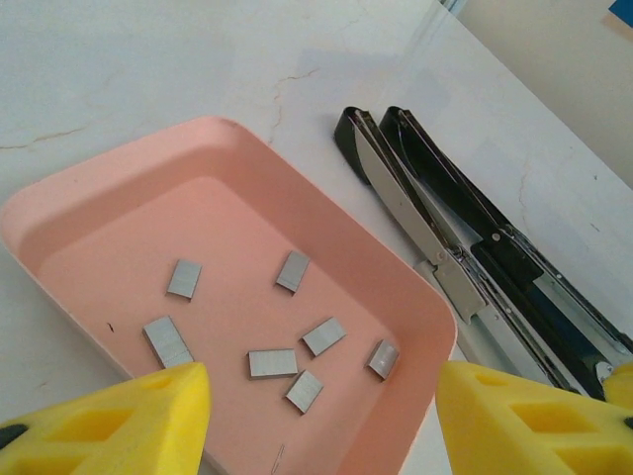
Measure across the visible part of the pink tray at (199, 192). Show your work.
True size: about 18.1 cm
Edge pixels: (102, 154), (404, 458)
Size in pixels = sqrt((404 - 102)^2 + (458 - 154)^2) = 429 px
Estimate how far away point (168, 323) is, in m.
0.179
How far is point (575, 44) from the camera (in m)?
0.596
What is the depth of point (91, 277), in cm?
18.2
